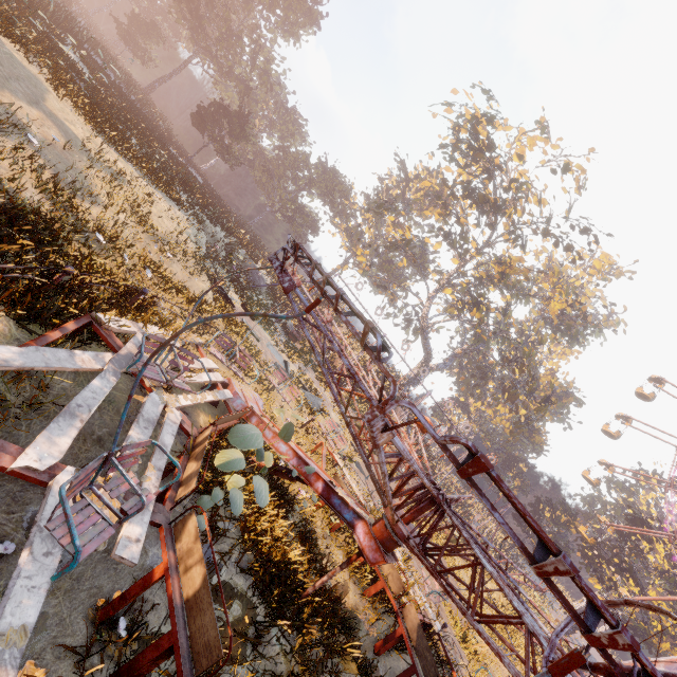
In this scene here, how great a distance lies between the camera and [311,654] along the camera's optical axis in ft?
19.6

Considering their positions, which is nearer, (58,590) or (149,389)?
(58,590)

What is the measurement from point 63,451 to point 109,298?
15.0 ft

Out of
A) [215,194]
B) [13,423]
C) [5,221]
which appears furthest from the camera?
[215,194]

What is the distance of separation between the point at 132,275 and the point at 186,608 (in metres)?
8.60

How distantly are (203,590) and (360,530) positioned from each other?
315cm

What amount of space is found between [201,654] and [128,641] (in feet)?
4.31

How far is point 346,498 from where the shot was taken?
6.35 meters

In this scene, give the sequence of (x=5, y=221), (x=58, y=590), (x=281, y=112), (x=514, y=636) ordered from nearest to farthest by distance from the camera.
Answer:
1. (x=58, y=590)
2. (x=5, y=221)
3. (x=514, y=636)
4. (x=281, y=112)

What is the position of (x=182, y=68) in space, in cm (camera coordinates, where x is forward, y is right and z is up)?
(4584, -2113, 3660)

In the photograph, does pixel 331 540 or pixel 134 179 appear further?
pixel 134 179

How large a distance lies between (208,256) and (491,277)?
1086 inches

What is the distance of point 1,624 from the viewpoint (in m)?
2.36

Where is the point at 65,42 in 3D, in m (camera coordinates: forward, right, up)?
(21.62, -17.47, 18.89)

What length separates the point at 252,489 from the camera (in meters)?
7.00

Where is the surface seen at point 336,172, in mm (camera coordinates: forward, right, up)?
(56812, -266, 27785)

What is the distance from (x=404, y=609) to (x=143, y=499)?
8.00 meters

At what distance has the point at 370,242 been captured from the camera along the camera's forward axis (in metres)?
50.6

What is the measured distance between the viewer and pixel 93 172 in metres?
11.6

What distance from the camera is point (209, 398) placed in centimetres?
706

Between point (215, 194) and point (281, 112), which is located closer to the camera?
point (215, 194)

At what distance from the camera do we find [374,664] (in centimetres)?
761

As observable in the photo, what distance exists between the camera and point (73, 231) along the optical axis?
7457 mm
